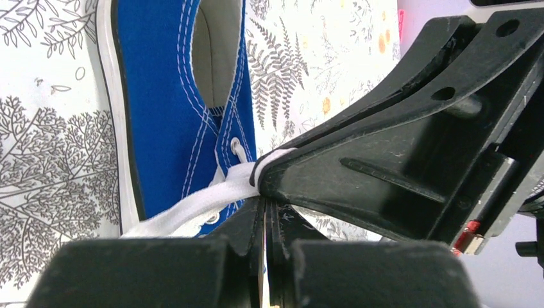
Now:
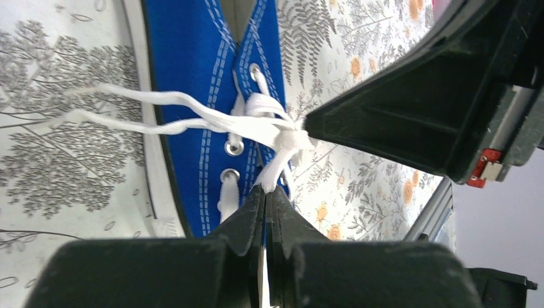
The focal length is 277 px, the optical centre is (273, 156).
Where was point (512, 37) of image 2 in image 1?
moved
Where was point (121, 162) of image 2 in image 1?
[96, 222]
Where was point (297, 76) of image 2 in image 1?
[271, 120]
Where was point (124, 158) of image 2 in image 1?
[99, 218]
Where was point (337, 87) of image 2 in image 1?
[308, 126]
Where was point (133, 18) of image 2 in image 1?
[112, 89]
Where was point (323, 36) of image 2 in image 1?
[296, 80]
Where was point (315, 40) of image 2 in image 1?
[288, 84]
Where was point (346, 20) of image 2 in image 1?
[319, 62]
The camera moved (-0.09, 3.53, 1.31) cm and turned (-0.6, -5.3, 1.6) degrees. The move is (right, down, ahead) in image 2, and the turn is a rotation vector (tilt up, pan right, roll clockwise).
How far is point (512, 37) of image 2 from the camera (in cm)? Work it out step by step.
Match in image 1: it moved, so can't triangulate
Depth by eye ≈ 11.8 cm
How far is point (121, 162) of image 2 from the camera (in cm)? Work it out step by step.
Match in image 1: (96, 222)
Lens distortion: small
Corrected for the turn = (96, 222) rotated by (0.6, 5.3, -1.6) degrees = (132, 220)
Disparity in y = 220 - 162 = 58 px
Pixels from centre = 220 - 156 = 64 px
Depth = (focal length * move down - pixels from centre * move ahead) / disparity = (277 * 3.53 - 64 * 1.31) / 58 = (977.81 - 83.84) / 58 = 893.97 / 58 = 15.4 cm
